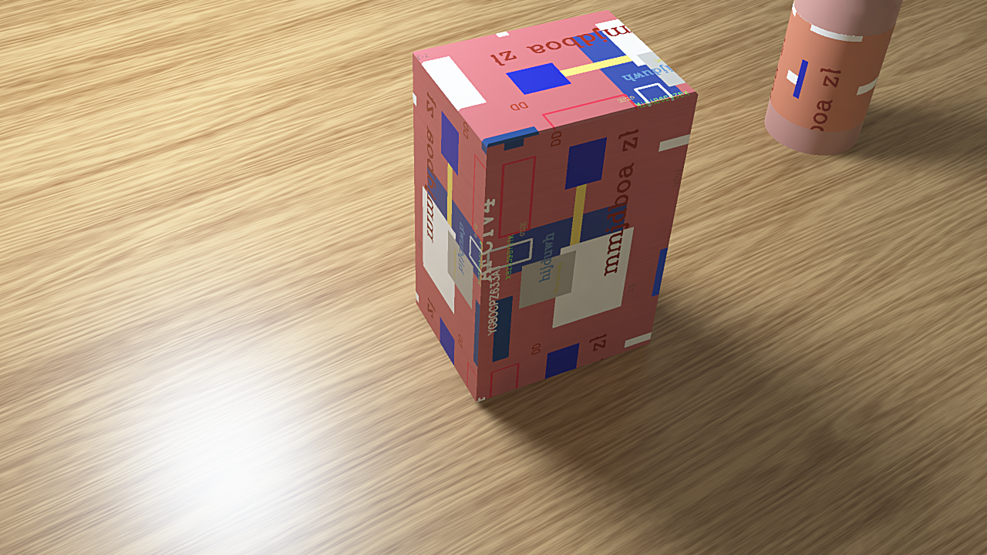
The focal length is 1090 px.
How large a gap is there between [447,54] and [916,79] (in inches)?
13.83

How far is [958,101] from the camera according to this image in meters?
0.609

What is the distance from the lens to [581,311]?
0.426 m

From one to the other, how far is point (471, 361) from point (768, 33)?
1.115 ft

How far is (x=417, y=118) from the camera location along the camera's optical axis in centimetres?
40.4

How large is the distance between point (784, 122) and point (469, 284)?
0.795ft

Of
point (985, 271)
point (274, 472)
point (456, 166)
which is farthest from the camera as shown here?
point (985, 271)

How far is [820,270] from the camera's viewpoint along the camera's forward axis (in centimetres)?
50.1

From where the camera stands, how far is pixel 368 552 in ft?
1.257

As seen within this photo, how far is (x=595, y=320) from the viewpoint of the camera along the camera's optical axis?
0.434 m

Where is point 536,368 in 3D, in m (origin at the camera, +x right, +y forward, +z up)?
(0.017, 0.437, -0.037)

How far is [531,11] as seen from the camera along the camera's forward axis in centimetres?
66.4

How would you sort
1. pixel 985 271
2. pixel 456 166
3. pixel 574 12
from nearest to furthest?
pixel 456 166
pixel 985 271
pixel 574 12

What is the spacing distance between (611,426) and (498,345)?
2.21 inches

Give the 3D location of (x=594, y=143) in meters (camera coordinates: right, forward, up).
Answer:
(0.034, 0.370, 0.045)

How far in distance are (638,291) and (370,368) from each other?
11.3 cm

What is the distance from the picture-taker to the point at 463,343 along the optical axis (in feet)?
1.406

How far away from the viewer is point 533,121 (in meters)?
0.360

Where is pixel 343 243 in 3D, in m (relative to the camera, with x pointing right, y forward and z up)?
(-0.069, 0.502, 0.015)

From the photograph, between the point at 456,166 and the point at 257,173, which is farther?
the point at 257,173

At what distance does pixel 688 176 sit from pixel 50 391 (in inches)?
12.30

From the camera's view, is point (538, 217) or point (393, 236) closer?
point (538, 217)

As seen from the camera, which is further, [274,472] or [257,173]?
[257,173]
